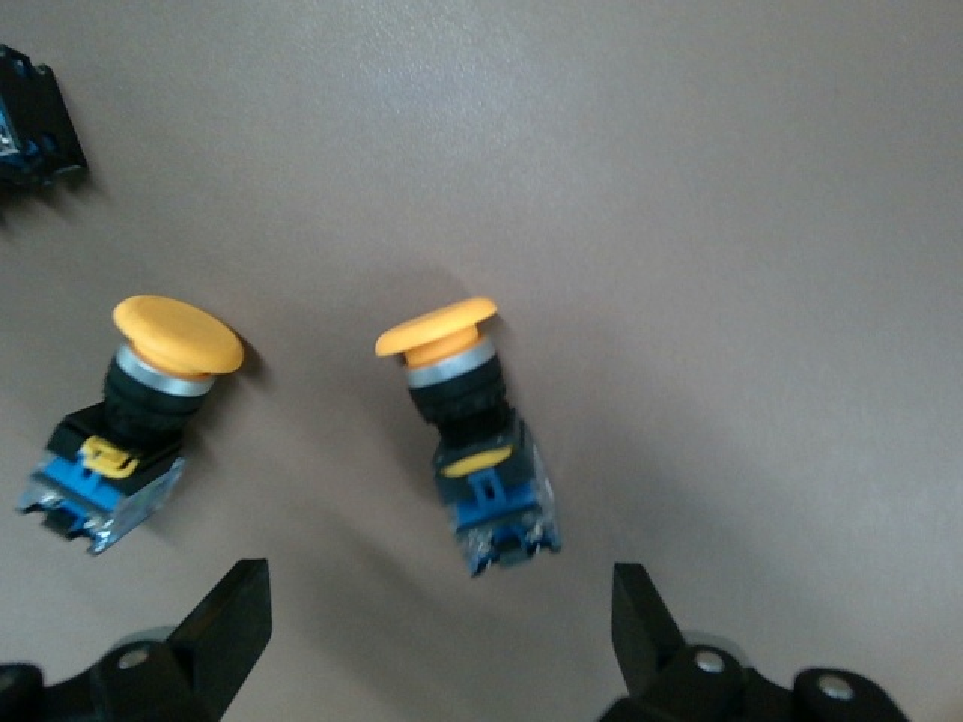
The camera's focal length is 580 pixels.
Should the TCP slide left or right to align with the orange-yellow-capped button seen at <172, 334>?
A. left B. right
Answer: A.
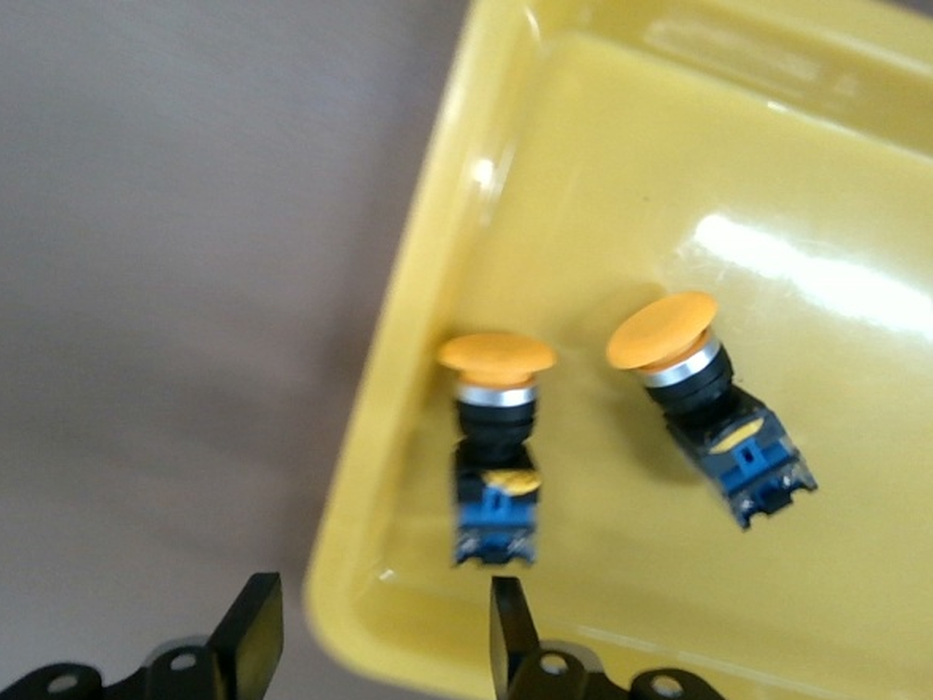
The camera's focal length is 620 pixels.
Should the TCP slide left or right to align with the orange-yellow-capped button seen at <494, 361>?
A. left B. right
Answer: B.
